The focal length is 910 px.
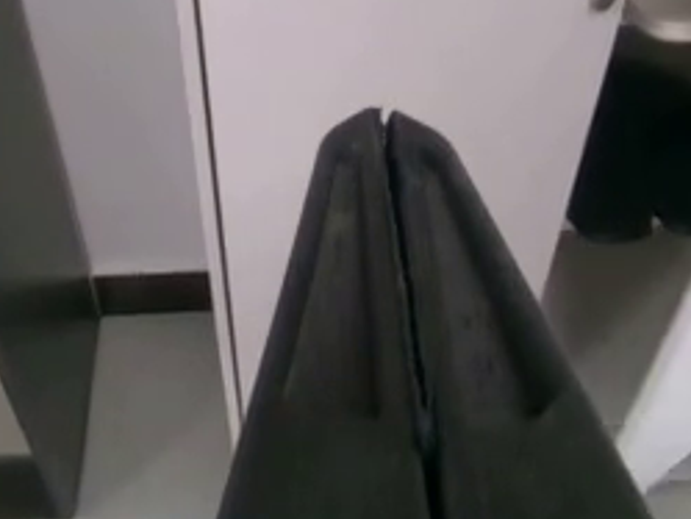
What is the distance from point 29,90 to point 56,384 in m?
0.315

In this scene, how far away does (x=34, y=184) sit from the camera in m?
0.903

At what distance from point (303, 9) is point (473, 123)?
15.3 cm

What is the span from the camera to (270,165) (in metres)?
0.637

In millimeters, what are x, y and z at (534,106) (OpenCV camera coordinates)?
(130, -106, 621)

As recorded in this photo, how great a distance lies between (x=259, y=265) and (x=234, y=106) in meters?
0.162

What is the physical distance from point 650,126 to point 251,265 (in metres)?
0.415

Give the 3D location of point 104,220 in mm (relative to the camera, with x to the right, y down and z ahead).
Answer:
(-293, -48, 1089)

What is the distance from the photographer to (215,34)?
1.805ft

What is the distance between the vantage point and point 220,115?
0.599 metres

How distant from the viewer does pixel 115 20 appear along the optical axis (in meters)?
0.880

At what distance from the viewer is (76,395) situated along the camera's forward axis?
105.5cm

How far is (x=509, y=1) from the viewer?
553 mm

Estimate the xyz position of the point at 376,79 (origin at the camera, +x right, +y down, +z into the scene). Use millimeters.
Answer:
(20, -119, 590)

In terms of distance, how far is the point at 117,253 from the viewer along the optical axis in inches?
44.57

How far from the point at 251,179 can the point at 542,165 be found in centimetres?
21.3

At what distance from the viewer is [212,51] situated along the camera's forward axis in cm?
55.9
